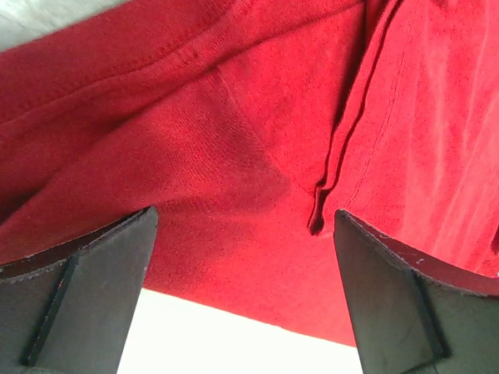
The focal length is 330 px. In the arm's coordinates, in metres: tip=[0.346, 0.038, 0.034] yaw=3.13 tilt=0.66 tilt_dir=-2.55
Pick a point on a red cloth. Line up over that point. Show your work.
Red cloth: at (241, 104)
Spot straight below the gripper: (223, 195)
Error right in the image ≈ 0.011 m
Error up in the image ≈ 0.045 m
Image right, in the arm's axes = (cos(yaw), sin(yaw)) = (cos(3.13), sin(3.13)) = (-1.000, 0.012)
Image up, in the arm's axes = (-sin(yaw), cos(yaw)) = (-0.012, -1.000)
Move = error right × image right + error up × image up = 0.011 × (-1.000, 0.012) + 0.045 × (-0.012, -1.000) = (-0.012, -0.045) m
Goal = tip + move = (0.346, 0.038) + (-0.012, -0.045) = (0.334, -0.007) m
Distance to move = √((-0.012)² + (-0.045)²) = 0.047 m
Already lined up (within 0.02 m)? 0.047 ≥ 0.02, so no
